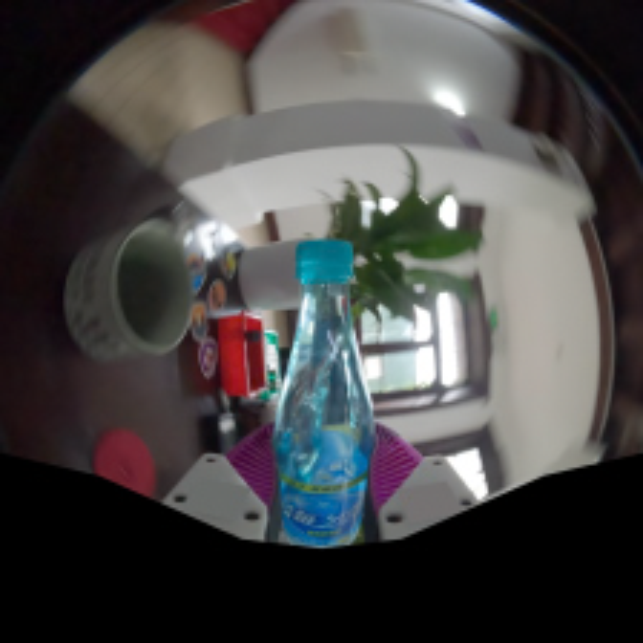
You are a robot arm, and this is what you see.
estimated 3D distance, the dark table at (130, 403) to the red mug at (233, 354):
20.4 cm
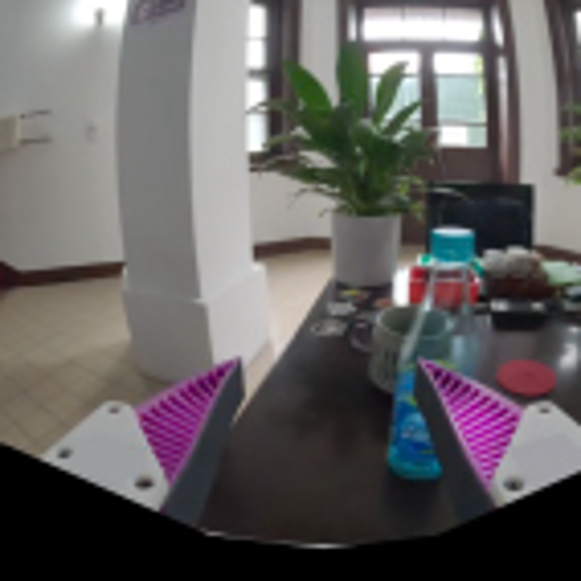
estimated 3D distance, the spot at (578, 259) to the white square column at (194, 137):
347.5 cm
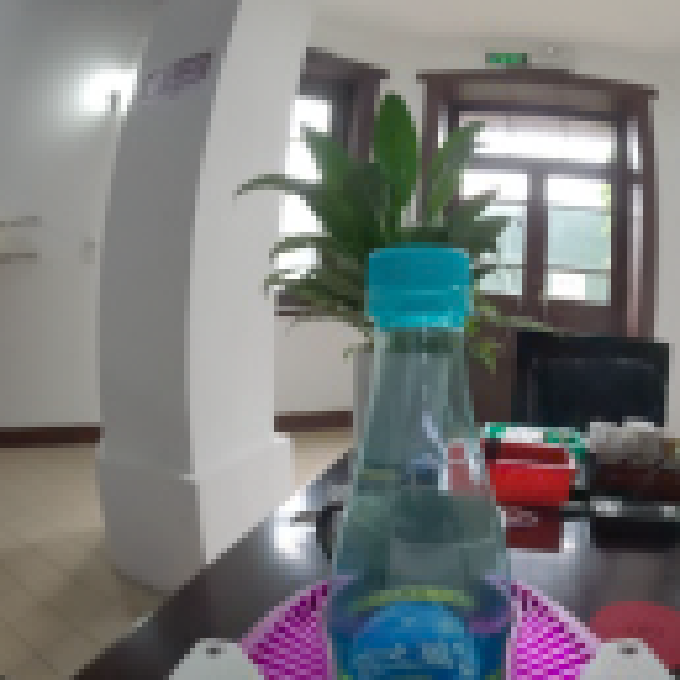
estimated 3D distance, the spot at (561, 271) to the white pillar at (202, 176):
308.5 cm
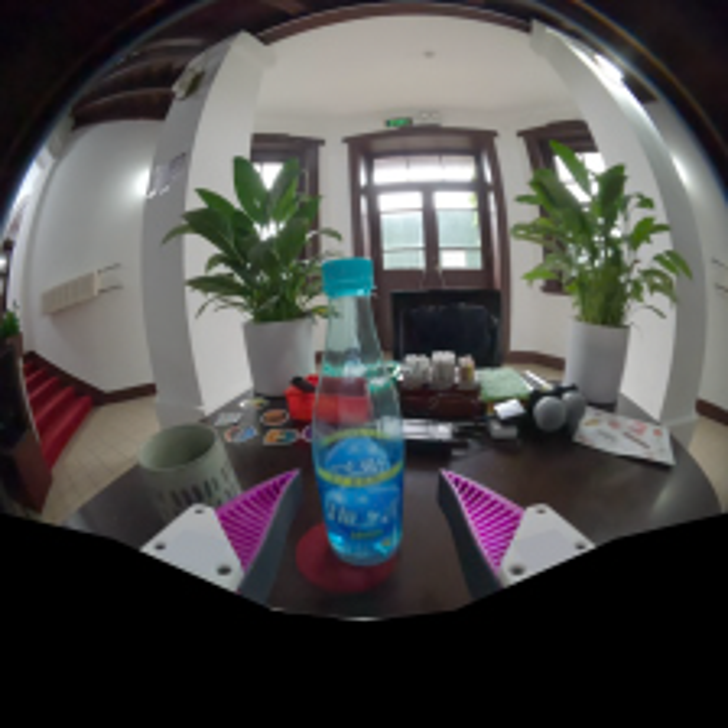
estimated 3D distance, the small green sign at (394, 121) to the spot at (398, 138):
29.8 cm
